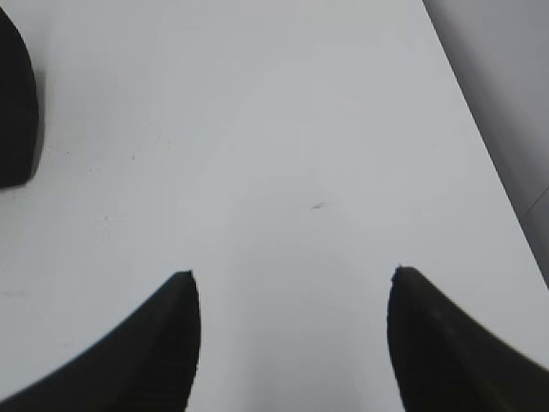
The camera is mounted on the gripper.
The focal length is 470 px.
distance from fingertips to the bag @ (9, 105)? 14.5 inches.
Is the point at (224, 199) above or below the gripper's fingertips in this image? Above.
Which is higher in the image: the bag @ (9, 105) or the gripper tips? The bag @ (9, 105).
